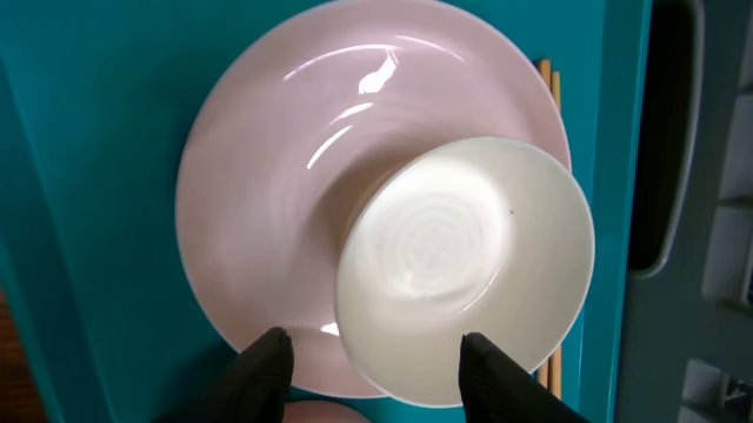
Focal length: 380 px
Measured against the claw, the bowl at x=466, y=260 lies right.
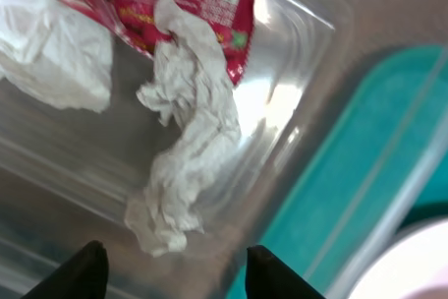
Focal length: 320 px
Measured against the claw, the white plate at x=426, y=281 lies right.
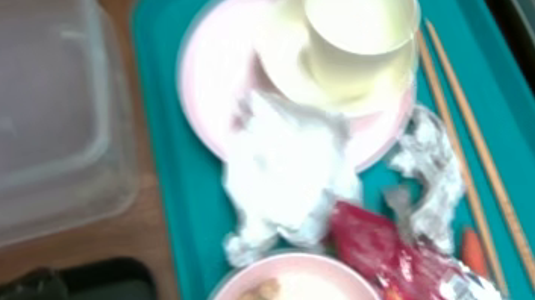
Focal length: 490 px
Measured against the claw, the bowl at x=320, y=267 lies right.
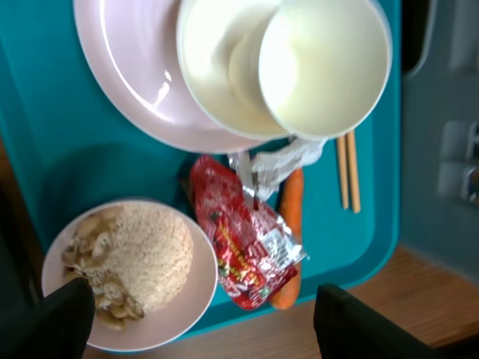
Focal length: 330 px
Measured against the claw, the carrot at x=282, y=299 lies right.
